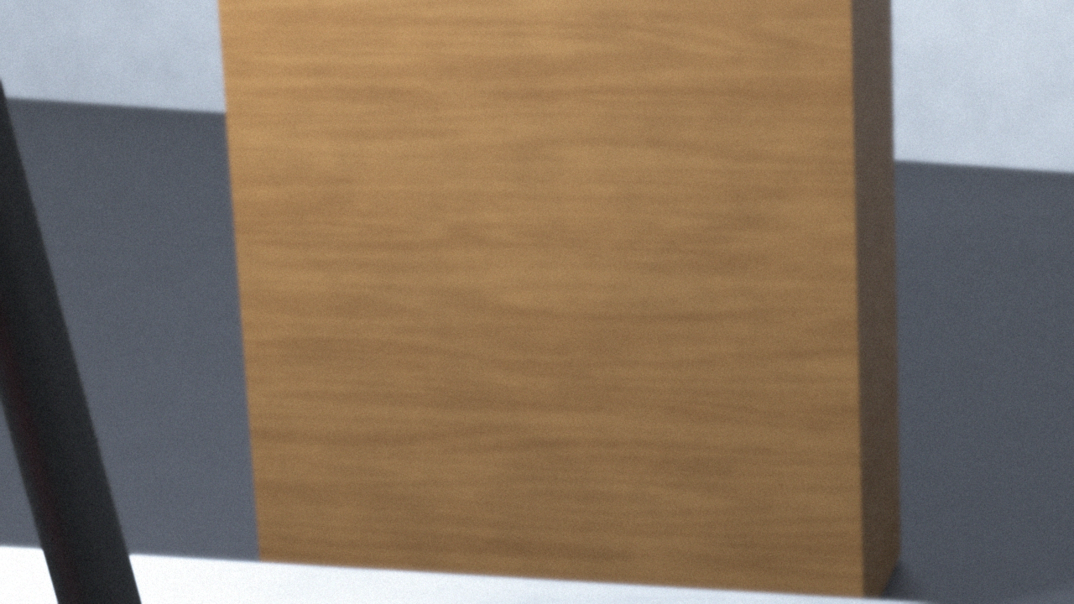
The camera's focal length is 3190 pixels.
Give the 3D distance separating the spot at pixel (72, 269) and the spot at pixel (697, 485).
Around 1.40 meters
So how far away from us is the spot at pixel (697, 485) in this picture?
Around 2.58 meters
When you look at this picture and think about how far things are from the camera, which would you say is nearer, the spot at pixel (773, 549) or the spot at pixel (112, 364)?
The spot at pixel (773, 549)
